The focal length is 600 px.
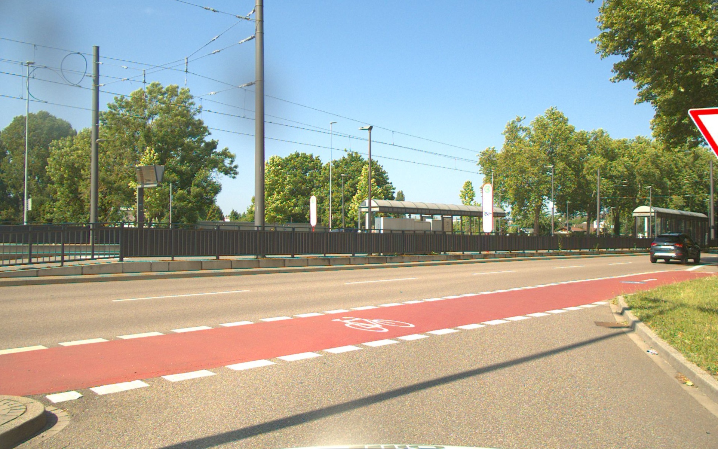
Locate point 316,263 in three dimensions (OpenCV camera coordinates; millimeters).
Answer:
(-1589, 1330, 19961)

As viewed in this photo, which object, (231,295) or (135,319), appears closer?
(135,319)

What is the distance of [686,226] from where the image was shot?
53.9 metres

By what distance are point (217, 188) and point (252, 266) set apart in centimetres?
4867

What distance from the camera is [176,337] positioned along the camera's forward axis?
796 centimetres

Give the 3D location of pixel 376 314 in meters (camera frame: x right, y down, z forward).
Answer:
(0.20, 1.56, 10.61)

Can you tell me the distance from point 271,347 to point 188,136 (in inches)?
2408

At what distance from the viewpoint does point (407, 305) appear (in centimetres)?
1199

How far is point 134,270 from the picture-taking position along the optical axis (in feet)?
50.2

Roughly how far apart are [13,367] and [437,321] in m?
6.07

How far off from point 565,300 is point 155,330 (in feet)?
30.8

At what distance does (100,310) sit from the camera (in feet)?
33.3

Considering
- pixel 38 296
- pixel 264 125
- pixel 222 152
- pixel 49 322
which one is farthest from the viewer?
pixel 222 152

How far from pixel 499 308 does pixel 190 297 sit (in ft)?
20.2

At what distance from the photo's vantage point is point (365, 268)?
2106 cm

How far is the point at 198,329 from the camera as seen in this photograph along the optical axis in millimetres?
8606

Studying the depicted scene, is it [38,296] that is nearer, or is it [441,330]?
[441,330]

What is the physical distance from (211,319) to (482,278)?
11.5 metres

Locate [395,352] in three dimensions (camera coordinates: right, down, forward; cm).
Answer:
(38, 156, 748)

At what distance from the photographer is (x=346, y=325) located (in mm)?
9324

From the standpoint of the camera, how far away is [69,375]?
19.4ft

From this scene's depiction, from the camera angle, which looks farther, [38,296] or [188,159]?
[188,159]

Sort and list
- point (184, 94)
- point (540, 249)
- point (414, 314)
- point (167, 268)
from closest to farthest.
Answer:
point (414, 314) < point (167, 268) < point (540, 249) < point (184, 94)
